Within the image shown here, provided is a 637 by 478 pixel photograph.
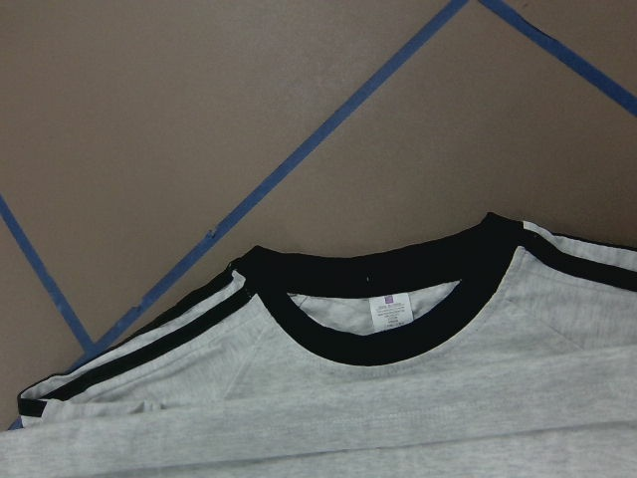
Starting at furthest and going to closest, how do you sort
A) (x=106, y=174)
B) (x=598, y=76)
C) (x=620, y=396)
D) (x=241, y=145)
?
1. (x=106, y=174)
2. (x=241, y=145)
3. (x=598, y=76)
4. (x=620, y=396)

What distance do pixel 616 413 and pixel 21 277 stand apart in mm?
441

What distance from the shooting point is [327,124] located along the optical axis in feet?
1.115

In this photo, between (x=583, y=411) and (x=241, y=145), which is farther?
(x=241, y=145)

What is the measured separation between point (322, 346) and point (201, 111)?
21.1cm

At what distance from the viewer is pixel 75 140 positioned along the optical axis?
0.402 meters

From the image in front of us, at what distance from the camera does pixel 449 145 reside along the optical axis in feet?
1.028

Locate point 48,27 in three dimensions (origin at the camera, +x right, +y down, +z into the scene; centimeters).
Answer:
(-26.2, -20.3, 44.2)

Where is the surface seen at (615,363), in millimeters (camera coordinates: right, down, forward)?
(168, 72, 261)

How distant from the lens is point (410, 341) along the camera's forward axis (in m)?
0.293

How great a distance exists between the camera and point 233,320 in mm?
327

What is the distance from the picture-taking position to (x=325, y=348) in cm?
30.6

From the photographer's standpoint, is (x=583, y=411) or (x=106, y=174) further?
(x=106, y=174)

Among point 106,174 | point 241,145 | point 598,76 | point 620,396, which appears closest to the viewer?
point 620,396

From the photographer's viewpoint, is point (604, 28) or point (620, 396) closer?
point (620, 396)

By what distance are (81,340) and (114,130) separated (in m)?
0.174

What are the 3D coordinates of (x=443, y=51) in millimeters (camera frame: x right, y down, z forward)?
(88, -133, 328)

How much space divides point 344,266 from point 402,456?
0.124 meters

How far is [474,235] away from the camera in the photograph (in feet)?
0.970

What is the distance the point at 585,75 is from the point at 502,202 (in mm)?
100

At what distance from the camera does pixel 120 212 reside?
373 mm

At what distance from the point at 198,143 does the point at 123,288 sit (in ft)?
0.417

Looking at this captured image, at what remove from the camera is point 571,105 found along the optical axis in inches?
11.70
